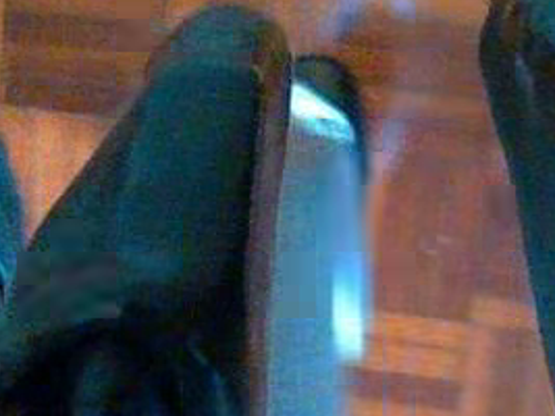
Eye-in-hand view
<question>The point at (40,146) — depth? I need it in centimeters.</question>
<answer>68.5</answer>
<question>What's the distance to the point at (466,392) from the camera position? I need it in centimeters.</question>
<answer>70.0</answer>
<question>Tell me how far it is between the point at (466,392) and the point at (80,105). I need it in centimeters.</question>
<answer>38.8</answer>
